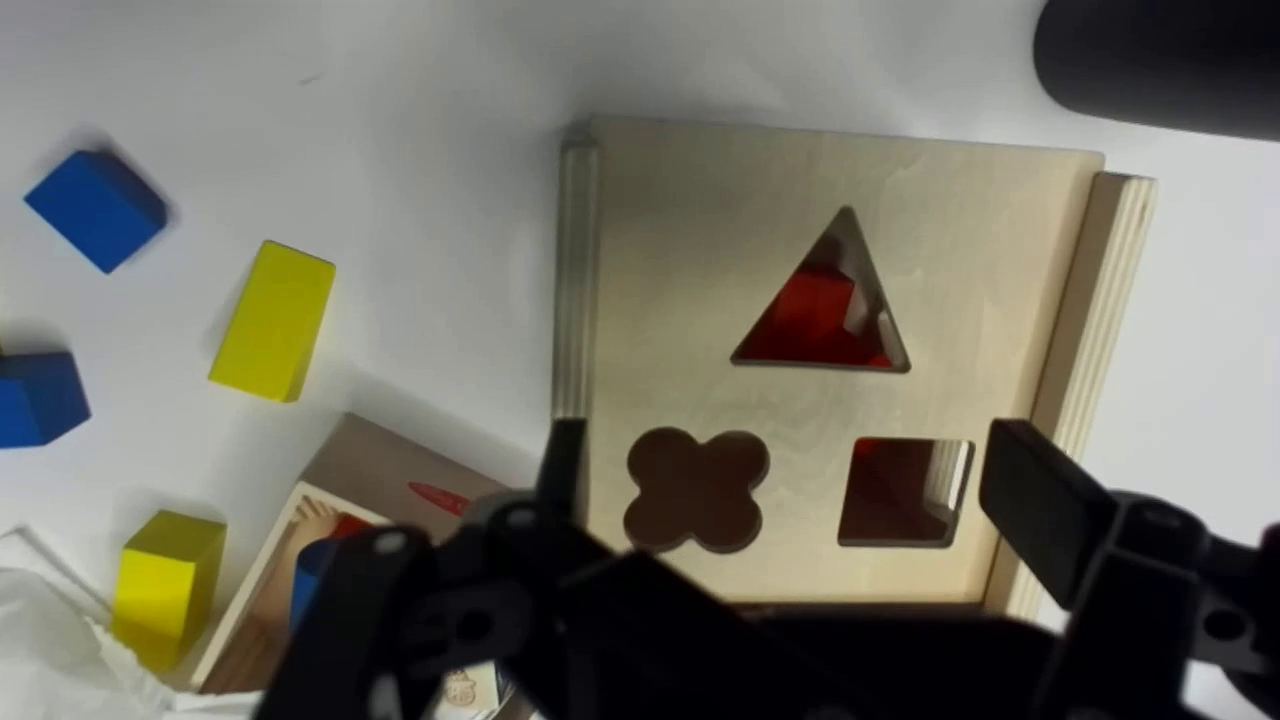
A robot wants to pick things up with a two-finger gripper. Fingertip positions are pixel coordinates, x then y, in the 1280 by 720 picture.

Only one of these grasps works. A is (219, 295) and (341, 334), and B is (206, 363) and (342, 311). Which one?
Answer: A

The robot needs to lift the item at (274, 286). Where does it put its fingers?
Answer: [[210, 306], [342, 350]]

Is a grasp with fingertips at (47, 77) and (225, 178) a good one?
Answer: No

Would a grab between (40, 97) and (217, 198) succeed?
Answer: No

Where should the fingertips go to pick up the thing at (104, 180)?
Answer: [[66, 251], [158, 167]]

